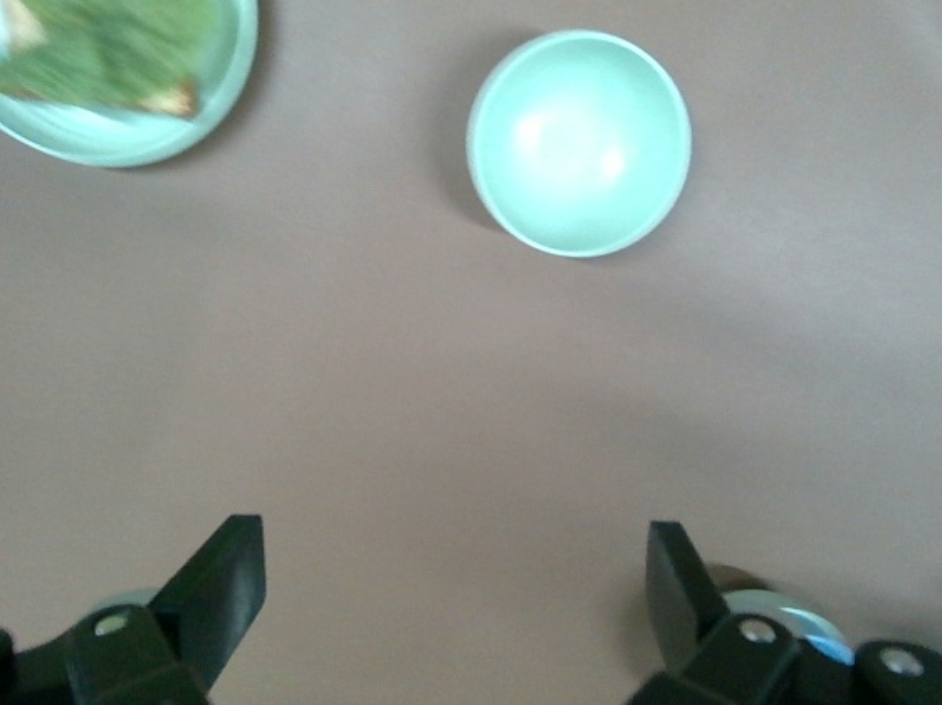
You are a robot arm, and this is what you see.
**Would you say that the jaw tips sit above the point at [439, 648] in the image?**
Yes.

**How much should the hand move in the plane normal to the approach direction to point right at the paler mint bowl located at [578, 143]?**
Shift 2.6 inches to the right and 5.9 inches up.

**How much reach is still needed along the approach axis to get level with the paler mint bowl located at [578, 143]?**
Around 11.5 inches to go.

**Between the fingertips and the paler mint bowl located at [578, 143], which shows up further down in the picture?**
In the picture, the fingertips appear further down.

